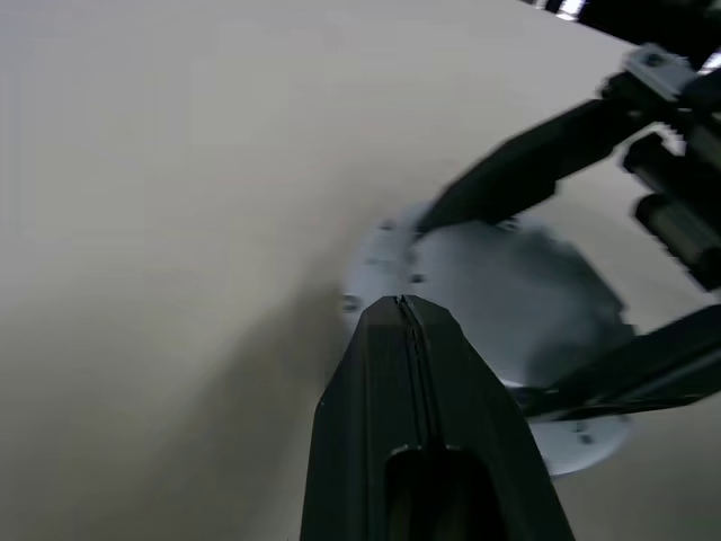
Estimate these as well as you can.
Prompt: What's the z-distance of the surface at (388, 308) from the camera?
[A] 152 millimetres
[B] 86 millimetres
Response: B

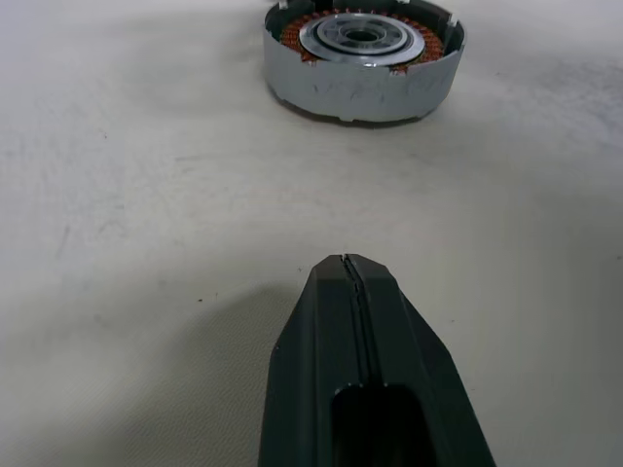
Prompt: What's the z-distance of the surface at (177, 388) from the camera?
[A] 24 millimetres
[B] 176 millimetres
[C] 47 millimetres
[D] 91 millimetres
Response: D

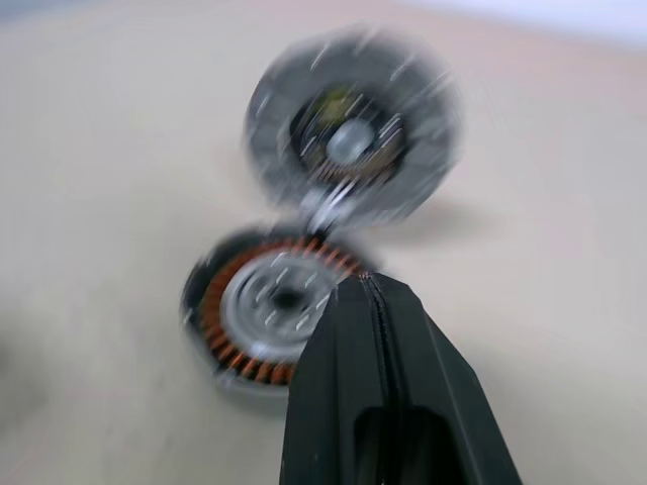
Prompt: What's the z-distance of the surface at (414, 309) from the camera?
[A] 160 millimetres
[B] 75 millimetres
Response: B

